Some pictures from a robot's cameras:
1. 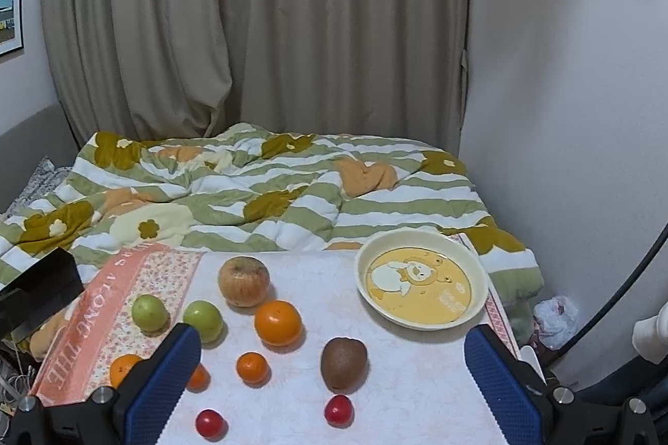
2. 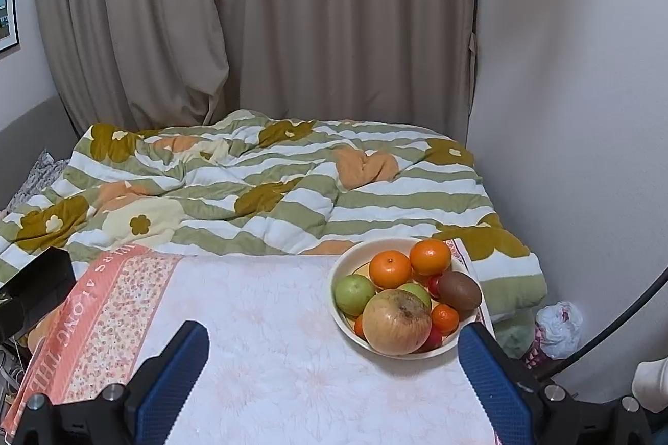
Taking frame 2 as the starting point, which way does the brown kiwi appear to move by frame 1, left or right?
Left
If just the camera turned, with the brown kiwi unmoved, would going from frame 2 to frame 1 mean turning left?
No
